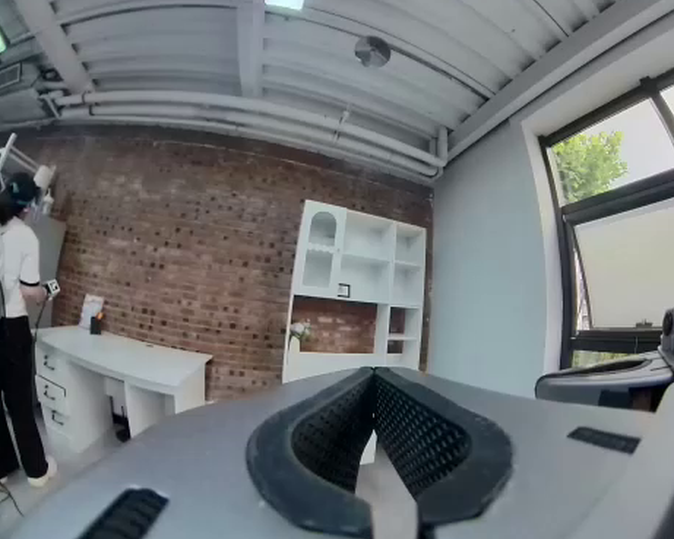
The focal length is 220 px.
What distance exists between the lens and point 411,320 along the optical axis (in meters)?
1.68

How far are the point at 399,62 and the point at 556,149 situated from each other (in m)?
1.34

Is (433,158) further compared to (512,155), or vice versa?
(433,158)

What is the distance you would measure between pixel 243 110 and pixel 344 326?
186.4 centimetres

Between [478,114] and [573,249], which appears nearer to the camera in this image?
[573,249]

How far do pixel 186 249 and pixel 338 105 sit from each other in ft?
5.55

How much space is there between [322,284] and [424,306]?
1.05 metres

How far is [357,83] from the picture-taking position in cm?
137.5

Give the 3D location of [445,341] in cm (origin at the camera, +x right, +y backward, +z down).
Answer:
(90.8, -170.1, 62.8)

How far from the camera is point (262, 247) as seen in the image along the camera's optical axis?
165.1 centimetres

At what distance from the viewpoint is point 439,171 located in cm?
175.8

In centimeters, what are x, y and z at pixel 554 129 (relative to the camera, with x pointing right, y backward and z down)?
(157.6, -97.1, -104.7)

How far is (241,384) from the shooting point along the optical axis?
4.951 feet

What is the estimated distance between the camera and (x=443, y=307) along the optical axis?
1.78 m

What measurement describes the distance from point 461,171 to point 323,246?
142.0 centimetres

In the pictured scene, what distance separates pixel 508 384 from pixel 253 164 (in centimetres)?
247.3

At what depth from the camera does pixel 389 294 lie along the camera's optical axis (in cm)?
154.3

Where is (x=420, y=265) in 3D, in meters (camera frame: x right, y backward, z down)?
(0.656, -1.657, -0.032)

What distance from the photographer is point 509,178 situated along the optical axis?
46.99 inches

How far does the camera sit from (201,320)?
1.49m

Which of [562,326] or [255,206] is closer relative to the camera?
[562,326]
